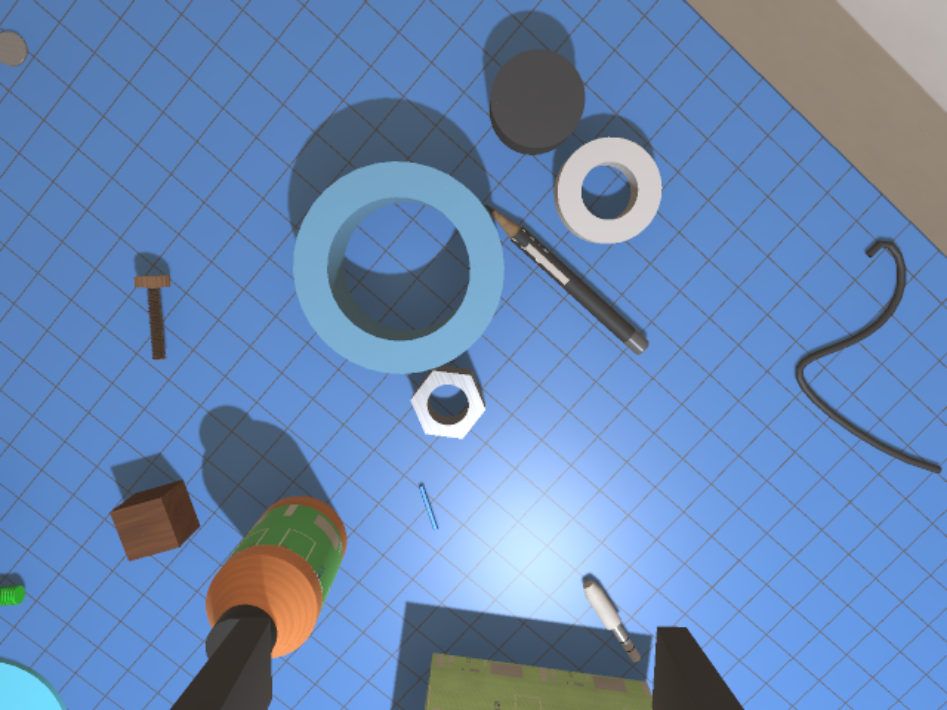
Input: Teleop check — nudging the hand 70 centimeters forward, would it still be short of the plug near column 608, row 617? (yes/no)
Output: no
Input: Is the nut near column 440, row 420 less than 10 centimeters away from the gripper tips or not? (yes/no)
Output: no
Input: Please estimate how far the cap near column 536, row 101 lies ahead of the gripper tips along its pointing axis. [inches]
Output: about 10.0 inches
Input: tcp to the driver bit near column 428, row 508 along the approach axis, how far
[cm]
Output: about 28.8 centimeters
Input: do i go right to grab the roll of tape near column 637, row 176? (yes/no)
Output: yes
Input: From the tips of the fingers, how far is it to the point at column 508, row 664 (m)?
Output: about 0.342 meters
